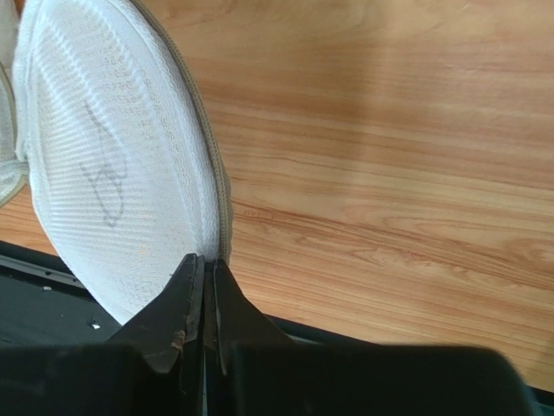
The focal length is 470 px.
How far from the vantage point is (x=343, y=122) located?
0.224 m

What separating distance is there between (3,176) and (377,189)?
18.8cm

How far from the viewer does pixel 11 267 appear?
30.7 centimetres

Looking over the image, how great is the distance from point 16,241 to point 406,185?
248mm

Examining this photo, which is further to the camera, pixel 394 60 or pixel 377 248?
pixel 377 248

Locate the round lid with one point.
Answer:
(111, 191)

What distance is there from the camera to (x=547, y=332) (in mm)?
245

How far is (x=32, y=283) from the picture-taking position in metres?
0.305

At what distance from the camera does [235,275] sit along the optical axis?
0.882 ft

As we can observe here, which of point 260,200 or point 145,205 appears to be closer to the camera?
point 145,205

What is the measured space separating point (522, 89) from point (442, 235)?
0.072 m

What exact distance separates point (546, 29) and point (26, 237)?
0.301 m

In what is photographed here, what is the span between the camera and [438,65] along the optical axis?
8.16 inches

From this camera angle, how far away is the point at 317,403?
3.2cm

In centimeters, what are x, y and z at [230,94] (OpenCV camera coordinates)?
(-2.3, -5.6, 22.8)

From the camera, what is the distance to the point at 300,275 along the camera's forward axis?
260 mm

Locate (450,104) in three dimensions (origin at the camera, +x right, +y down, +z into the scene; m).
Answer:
(0.073, -0.045, 0.212)
